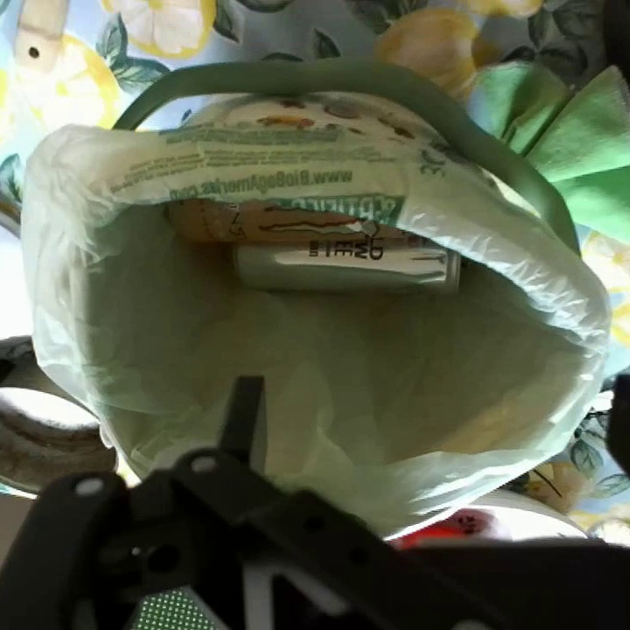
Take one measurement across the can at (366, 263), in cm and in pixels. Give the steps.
True size ≈ 15.1 cm
Endpoints: (234, 262), (459, 265)
Apparent size = √((459 − 234)² + (265 − 262)²) = 225 px
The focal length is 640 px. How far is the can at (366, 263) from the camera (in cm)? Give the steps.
Distance = focal length × true size / apparent size = 640 × 15.1 / 225 = 43.0 cm
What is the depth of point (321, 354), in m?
0.410
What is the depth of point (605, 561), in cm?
9.2
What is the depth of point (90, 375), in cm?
32.8
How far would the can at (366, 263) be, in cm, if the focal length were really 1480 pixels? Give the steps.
Distance = focal length × true size / apparent size = 1480 × 15.1 / 225 = 99.3 cm
